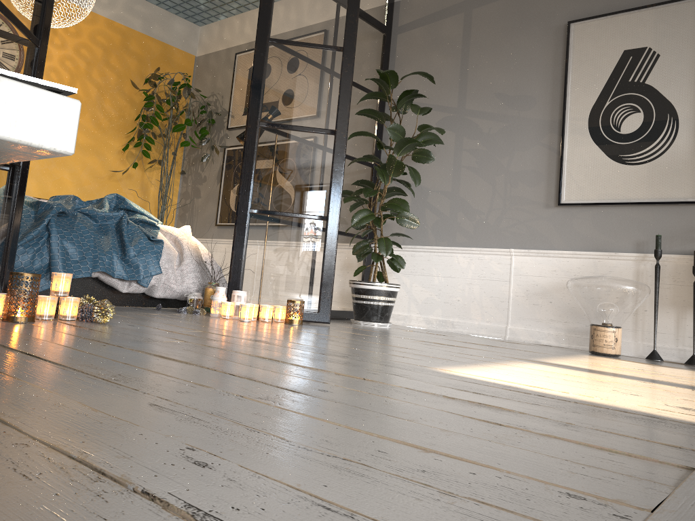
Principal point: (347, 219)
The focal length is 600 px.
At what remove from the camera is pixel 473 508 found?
2.37ft

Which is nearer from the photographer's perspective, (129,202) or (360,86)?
(129,202)

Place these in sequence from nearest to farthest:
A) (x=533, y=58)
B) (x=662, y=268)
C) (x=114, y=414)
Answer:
(x=114, y=414) < (x=662, y=268) < (x=533, y=58)

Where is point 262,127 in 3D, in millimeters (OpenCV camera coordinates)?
(-537, -578, 3786)

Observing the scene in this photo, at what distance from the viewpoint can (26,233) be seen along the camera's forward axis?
10.2 feet

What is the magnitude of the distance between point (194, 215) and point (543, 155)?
372 centimetres

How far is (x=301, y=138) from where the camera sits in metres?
3.80

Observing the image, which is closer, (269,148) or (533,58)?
(269,148)

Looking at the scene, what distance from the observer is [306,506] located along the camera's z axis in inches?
26.7

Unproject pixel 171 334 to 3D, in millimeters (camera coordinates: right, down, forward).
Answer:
(-701, 456, 2389)

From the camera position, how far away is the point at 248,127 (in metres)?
3.76

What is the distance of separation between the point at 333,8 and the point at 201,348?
104 inches

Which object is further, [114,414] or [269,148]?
[269,148]

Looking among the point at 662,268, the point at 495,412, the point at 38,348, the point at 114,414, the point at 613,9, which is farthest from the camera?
the point at 613,9

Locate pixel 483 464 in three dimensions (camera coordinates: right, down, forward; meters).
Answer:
(0.21, 0.37, 0.92)

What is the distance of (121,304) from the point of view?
143 inches

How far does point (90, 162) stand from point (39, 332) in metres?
4.06

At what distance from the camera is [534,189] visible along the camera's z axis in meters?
3.99

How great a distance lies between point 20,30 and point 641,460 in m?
2.70

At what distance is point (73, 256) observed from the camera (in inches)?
129

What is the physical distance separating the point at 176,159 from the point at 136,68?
1.01 m

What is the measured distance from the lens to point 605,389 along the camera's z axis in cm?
191

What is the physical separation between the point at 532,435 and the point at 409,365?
0.93 metres
